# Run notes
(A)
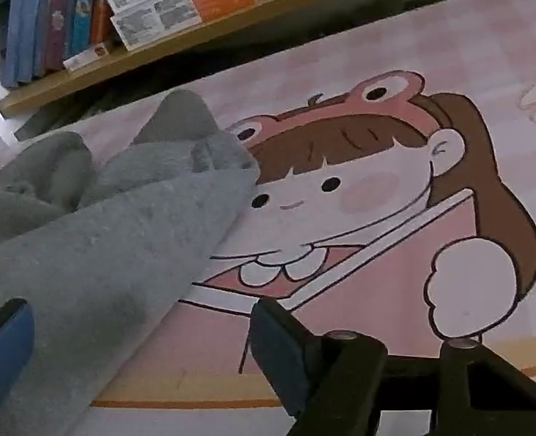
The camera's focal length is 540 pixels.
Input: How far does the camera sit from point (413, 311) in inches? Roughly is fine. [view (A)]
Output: 7 inches
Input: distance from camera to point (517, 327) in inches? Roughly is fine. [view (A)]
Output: 6 inches
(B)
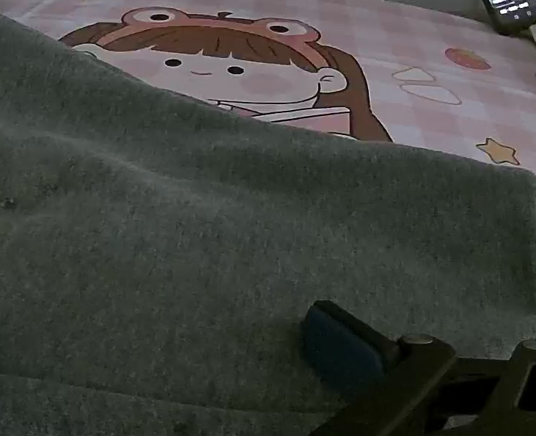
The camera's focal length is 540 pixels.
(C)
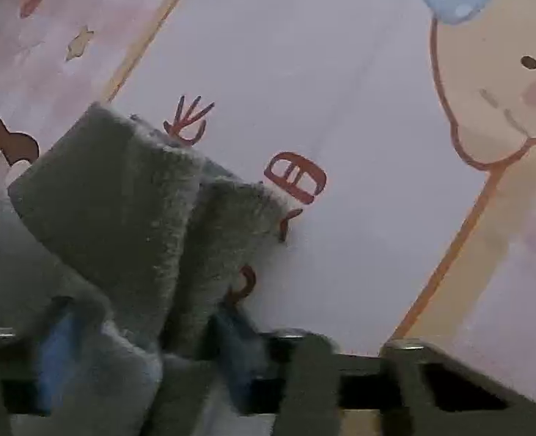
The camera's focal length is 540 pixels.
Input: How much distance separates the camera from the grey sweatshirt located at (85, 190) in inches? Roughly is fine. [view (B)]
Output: 6 inches
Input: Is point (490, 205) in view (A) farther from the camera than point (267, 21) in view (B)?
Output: no
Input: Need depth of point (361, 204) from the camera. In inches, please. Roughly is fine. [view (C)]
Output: 6 inches
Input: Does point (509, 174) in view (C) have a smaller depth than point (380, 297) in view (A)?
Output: yes
